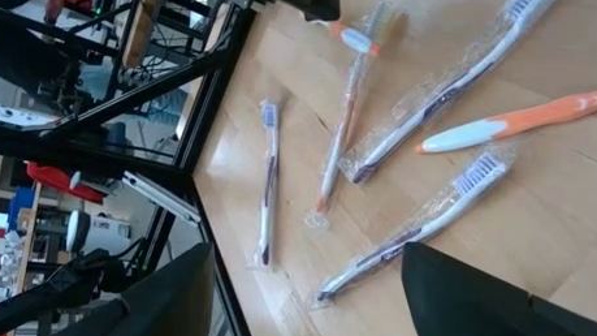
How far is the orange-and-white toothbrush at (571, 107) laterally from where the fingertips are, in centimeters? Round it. right: 14 centimeters
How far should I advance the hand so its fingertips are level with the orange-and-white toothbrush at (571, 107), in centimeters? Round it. 12 centimeters
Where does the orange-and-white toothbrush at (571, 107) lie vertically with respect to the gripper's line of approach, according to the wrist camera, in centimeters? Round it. up: 2 centimeters
